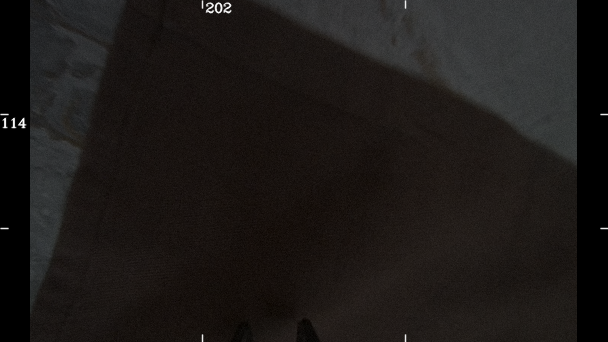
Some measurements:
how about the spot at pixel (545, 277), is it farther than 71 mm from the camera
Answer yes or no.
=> yes
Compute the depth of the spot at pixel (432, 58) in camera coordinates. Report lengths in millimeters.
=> 136
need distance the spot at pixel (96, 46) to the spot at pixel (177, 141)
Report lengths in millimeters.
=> 50
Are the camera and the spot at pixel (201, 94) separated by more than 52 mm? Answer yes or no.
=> yes
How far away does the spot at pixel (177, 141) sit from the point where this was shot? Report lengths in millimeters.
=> 110
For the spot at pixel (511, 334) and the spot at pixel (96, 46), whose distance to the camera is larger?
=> spot at pixel (511, 334)
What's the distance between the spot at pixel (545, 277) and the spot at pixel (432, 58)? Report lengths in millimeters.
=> 115
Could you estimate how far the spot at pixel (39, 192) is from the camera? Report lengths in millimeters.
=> 98
